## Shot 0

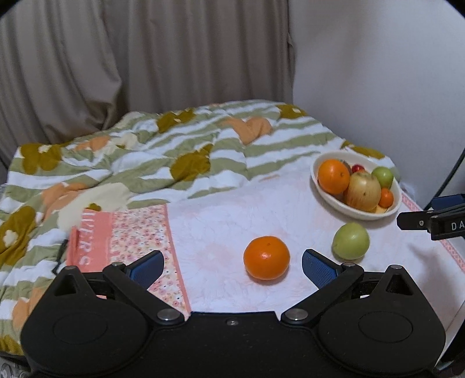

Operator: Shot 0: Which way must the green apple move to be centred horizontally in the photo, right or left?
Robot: left
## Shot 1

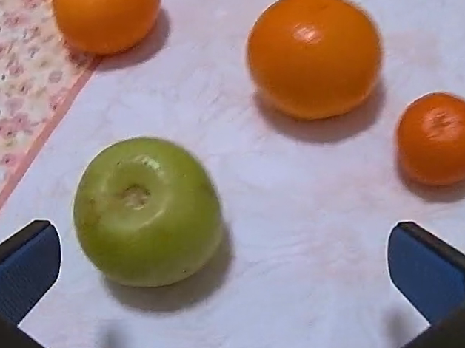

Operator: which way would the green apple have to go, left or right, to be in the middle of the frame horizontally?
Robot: right
